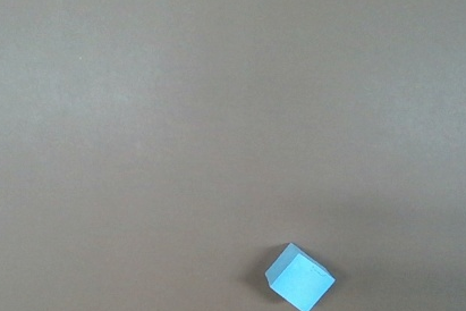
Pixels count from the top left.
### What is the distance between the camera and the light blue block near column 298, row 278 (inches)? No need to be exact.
22

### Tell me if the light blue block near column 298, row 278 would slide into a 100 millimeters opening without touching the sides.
yes

